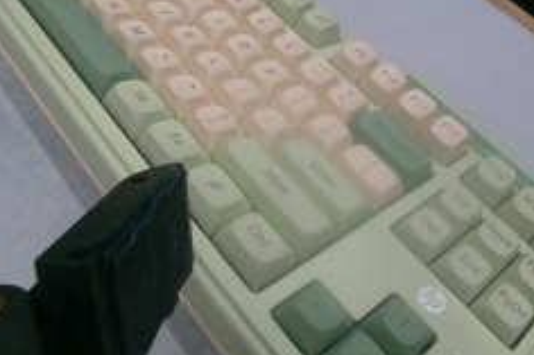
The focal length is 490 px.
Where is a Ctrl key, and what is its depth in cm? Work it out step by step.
Pixel: (252, 247)
Endpoints: (234, 222), (278, 279)
Span in pixels = √((278 − 234)² + (279 − 222)²) = 72 px
Actual span ≈ 2.2 cm
Depth = focal length × actual span ÷ span in pixels = 490 × 2.2 ÷ 72 = 15.0 cm
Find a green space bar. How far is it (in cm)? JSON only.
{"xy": [93, 55], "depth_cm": 18.4}
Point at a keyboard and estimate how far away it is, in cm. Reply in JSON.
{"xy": [376, 308], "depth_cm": 15.8}
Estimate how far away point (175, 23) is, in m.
0.21
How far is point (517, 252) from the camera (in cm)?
18.3
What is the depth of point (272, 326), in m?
0.14
